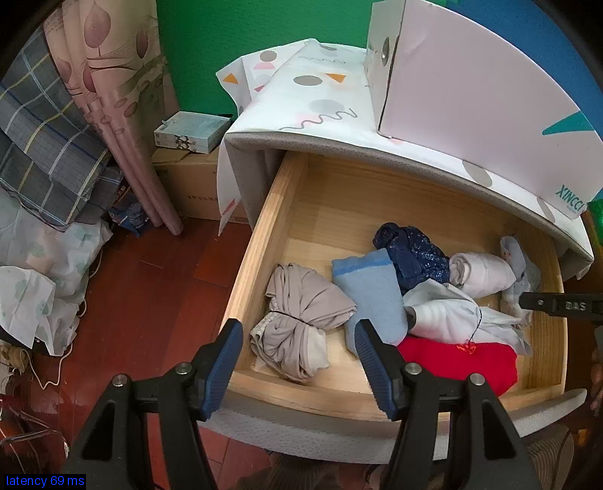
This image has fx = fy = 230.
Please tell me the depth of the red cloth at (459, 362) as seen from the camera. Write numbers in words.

Fifteen centimetres.

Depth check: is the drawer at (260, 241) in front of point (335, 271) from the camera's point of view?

Yes.

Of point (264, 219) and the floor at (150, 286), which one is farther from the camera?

The floor at (150, 286).

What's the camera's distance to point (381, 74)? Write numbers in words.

Thirteen centimetres.

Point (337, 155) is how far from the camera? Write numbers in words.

Sixteen centimetres.

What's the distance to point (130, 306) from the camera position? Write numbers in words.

Fifty-seven centimetres.

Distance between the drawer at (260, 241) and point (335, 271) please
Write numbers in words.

Nine centimetres.

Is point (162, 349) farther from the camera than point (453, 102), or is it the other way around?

Point (162, 349).

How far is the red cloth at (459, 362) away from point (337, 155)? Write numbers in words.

Twenty centimetres.

